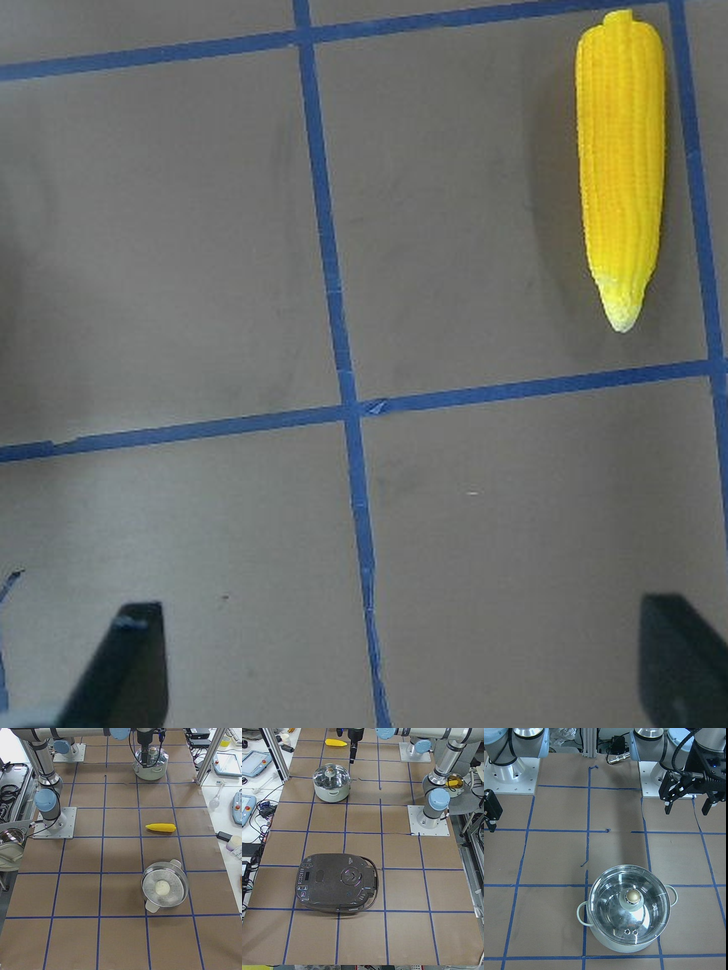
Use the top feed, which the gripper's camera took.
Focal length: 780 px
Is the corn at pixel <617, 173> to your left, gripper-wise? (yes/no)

no

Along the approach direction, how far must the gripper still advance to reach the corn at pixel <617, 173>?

30.6 cm

